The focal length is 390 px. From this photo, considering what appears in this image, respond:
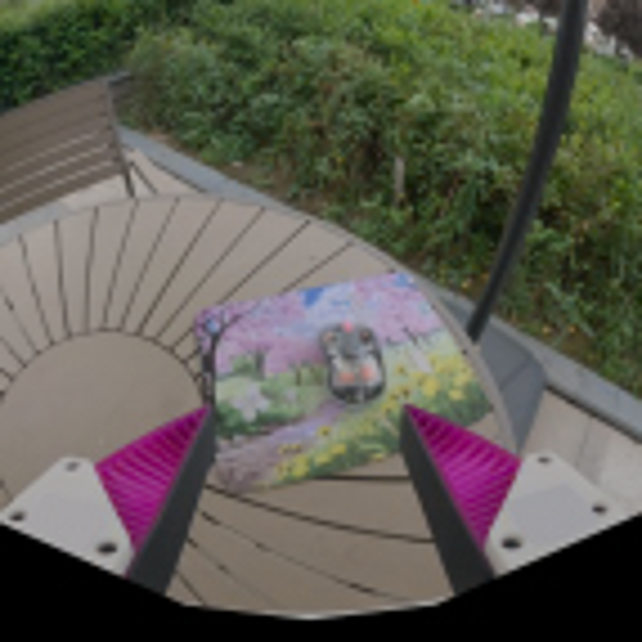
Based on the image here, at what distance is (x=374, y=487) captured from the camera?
0.325m

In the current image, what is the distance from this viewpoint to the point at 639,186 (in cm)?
106.0

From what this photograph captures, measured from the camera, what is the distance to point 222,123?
2.208m

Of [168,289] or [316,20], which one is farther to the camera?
[316,20]

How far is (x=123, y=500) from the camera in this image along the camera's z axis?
9.2 cm

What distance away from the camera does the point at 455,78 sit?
1.526 m

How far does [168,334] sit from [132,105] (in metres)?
3.077

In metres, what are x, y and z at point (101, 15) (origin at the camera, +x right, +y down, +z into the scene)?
(-1.933, -2.560, 2.196)

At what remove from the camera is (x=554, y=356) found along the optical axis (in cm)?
137.6

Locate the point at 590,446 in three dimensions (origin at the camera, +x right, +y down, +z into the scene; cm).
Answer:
(99.1, 51.0, 114.1)

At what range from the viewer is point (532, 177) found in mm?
658

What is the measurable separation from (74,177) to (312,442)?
1003 millimetres

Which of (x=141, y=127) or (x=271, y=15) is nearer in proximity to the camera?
(x=271, y=15)

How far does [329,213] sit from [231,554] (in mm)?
1748

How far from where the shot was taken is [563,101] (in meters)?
0.513

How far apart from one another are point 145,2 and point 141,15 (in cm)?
14.8

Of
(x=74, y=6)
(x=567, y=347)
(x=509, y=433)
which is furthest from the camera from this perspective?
(x=74, y=6)

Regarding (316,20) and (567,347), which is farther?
(316,20)

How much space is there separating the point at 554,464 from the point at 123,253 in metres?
0.548

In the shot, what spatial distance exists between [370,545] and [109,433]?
0.259 metres

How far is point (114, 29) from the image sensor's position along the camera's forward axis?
238.0 centimetres

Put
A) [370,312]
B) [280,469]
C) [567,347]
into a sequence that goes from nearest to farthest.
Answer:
[280,469] < [370,312] < [567,347]

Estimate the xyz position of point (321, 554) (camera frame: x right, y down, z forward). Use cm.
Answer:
(0.1, 19.5, 28.2)
